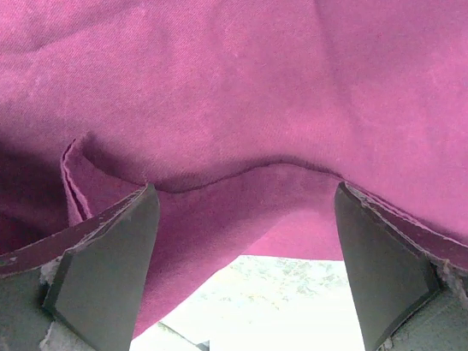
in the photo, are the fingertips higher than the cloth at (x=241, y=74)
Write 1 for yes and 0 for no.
0
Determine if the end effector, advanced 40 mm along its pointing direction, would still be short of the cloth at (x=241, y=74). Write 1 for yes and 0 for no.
1
